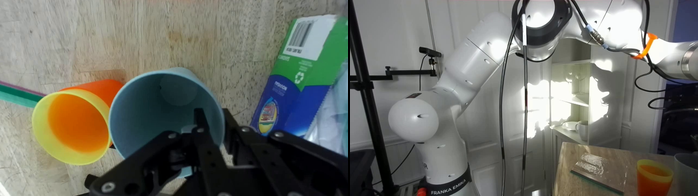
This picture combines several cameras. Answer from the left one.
**Question:** Depth to the green-blue box at (296, 79), please. Reply in plain English.
**Answer:** I'd say 185 mm.

**Question:** What's the camera depth reading for pixel (307, 178)? Reply in plain English.
**Answer:** That's 107 mm.

**Question:** i need the depth for pixel (285, 186)
Reply in plain English.
**Answer:** 73 mm.

**Question:** what is distance between the green-blue box at (296, 79) and pixel (285, 186)
Reply in plain English.
**Answer:** Best guess: 142 mm.

**Question:** distance from camera to pixel (258, 57)? Reply in plain English.
**Answer:** Roughly 244 mm.

